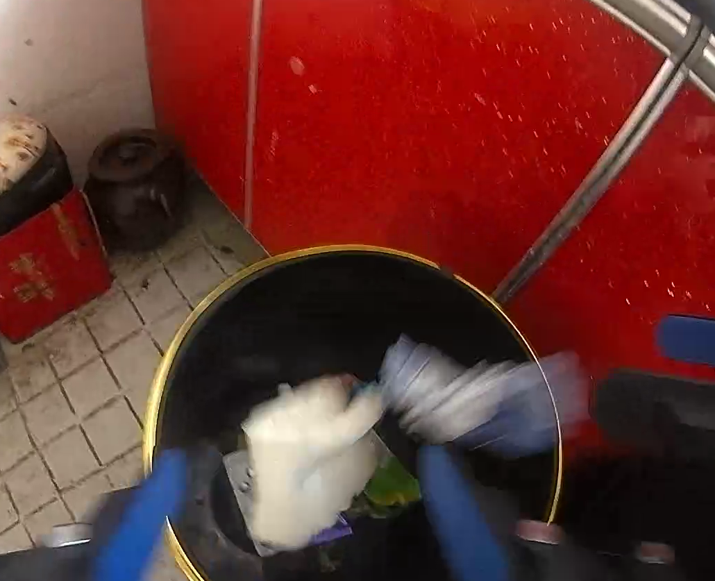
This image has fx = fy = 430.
Point to the red box.
(34, 279)

Does this frame include the dark jar? Reply YES or NO.
YES

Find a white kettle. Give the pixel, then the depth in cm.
There isn't a white kettle in this view.

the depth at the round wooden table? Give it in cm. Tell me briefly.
There isn't a round wooden table in this view.

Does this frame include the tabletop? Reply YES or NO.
NO

depth check: the spot at pixel (366, 76) vs the spot at pixel (5, 342), which is farther
Tell me briefly.
Farther: the spot at pixel (5, 342)

